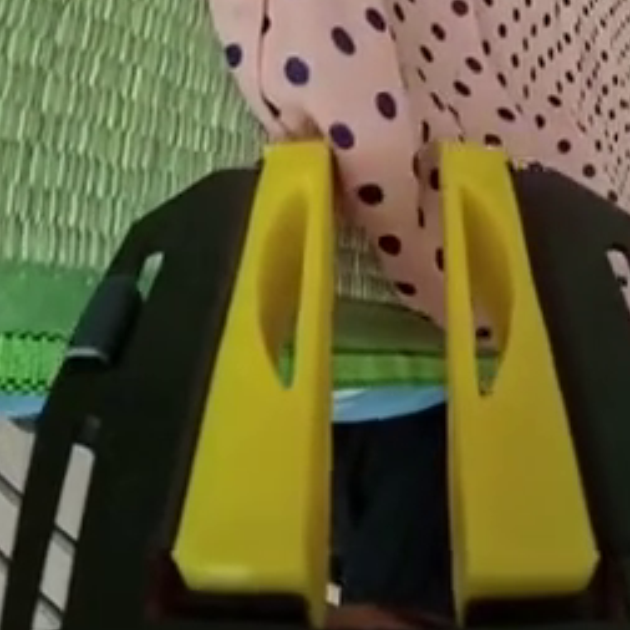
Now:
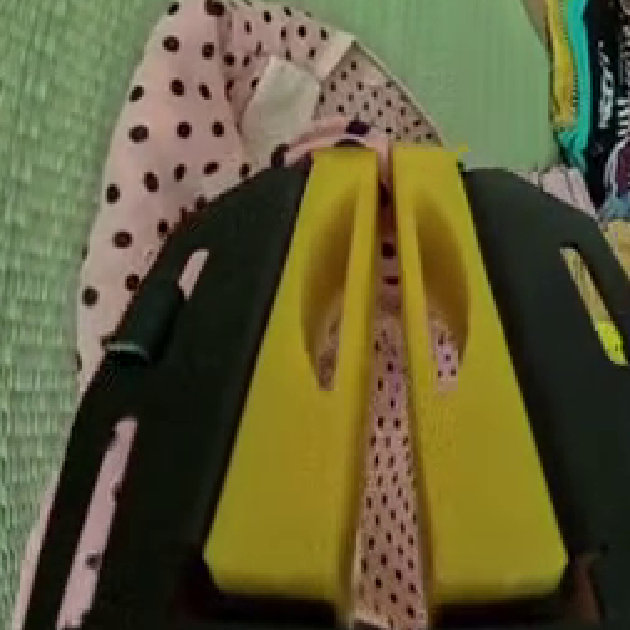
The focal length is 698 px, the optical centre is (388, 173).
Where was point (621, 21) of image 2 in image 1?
out of view
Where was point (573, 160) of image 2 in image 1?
out of view
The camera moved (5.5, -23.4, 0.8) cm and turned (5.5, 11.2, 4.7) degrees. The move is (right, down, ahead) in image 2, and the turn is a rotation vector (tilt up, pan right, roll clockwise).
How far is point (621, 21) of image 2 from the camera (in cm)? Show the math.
Same point in image 1: out of view, so can't triangulate
Depth ≈ 139.1 cm
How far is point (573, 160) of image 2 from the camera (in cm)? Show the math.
Same point in image 1: out of view, so can't triangulate
Depth ≈ 139.5 cm
